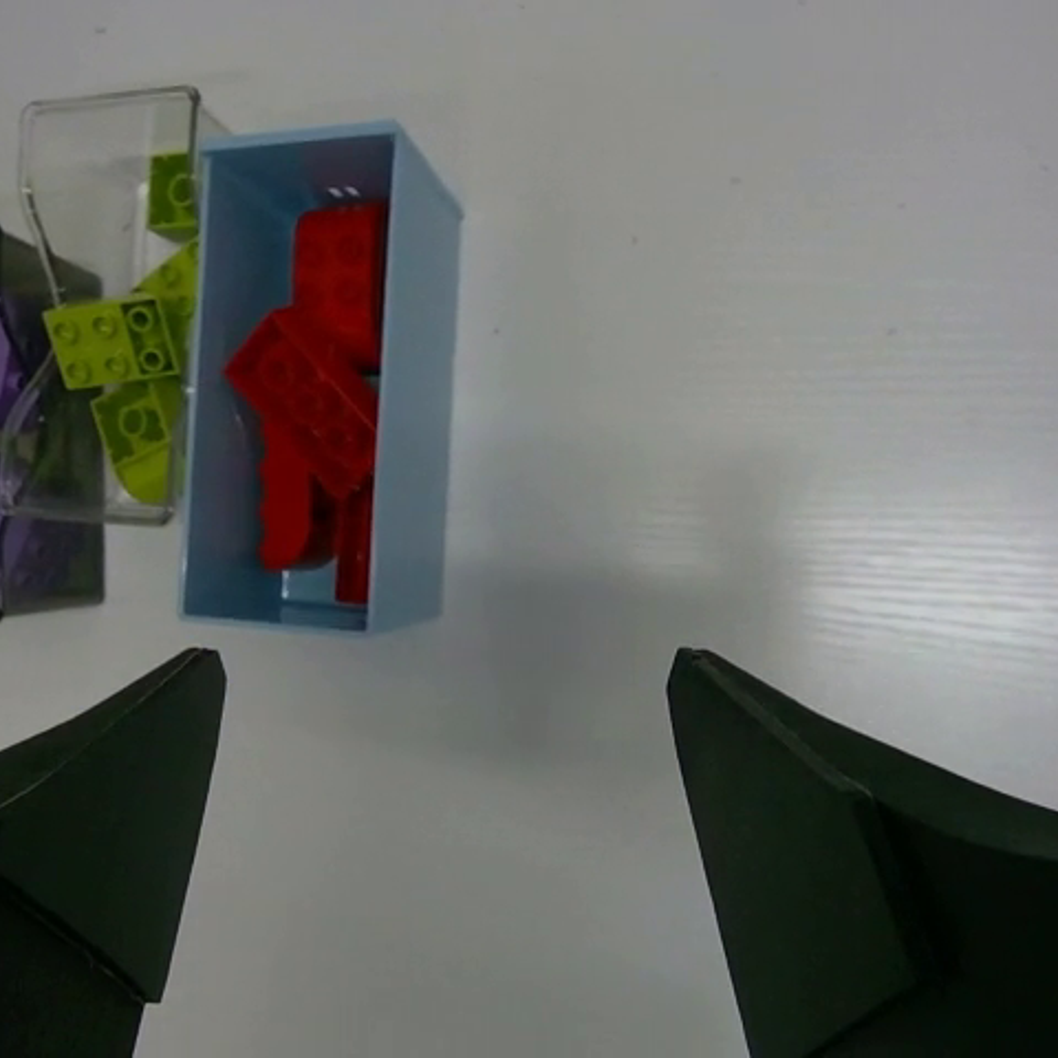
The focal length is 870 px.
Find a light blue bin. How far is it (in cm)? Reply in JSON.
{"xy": [272, 177], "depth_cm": 31.4}
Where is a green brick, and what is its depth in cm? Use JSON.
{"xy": [109, 342], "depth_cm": 34.2}
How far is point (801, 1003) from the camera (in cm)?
9.5
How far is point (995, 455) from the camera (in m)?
0.290
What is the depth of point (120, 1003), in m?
0.102
